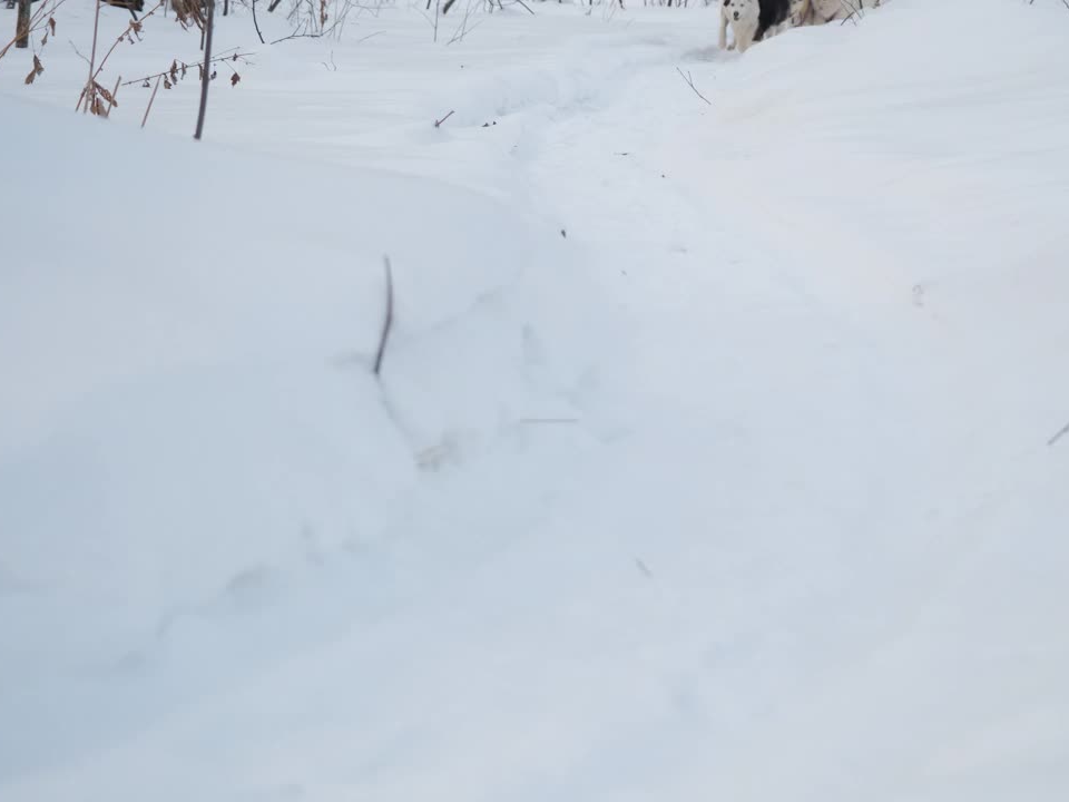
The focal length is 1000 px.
max dimension of the stick in snow @ (385, 315): 0.19 m
